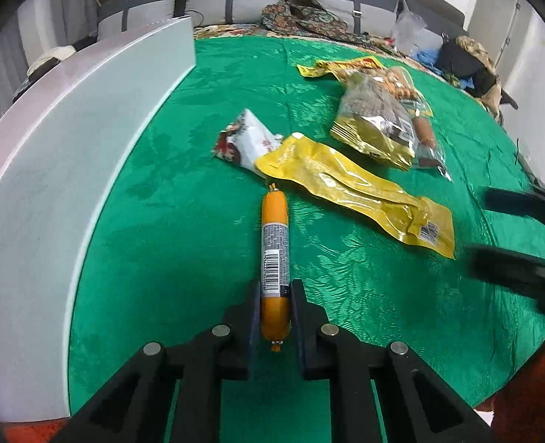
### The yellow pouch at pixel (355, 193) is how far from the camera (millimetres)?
159 millimeters

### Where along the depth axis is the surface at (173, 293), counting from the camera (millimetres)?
130 millimeters

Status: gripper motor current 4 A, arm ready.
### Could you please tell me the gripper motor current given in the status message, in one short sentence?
The gripper motor current is 4 A.

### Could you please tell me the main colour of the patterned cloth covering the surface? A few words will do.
Green with gold patterning

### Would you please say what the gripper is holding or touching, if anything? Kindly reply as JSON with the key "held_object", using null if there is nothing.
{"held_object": "slim orange-brown tube with a barcode label"}

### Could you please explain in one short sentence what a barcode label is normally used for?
A barcode label is normally used to identify a product when it is scanned.

